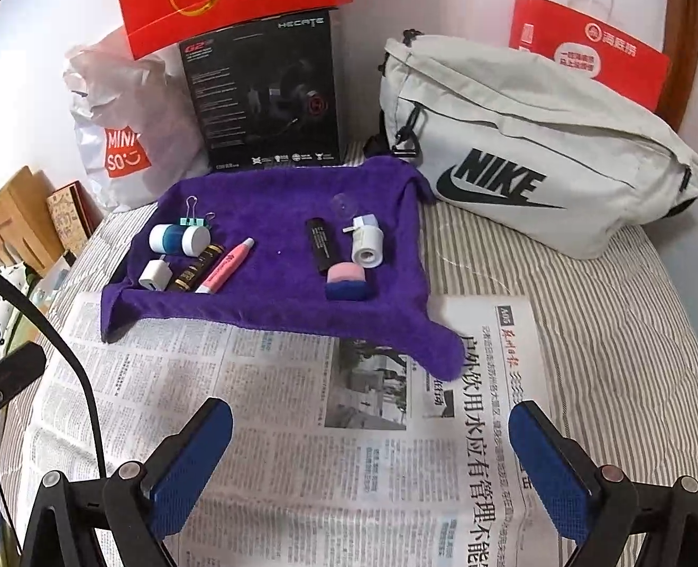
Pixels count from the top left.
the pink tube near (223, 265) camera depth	320 millimetres
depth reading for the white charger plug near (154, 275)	304 millimetres
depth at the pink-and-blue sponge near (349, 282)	279 millimetres
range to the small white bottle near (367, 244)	297 millimetres
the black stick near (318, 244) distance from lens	326 millimetres
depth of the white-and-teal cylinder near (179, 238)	330 millimetres
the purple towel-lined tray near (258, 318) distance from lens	270 millimetres
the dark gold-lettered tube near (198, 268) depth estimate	324 millimetres
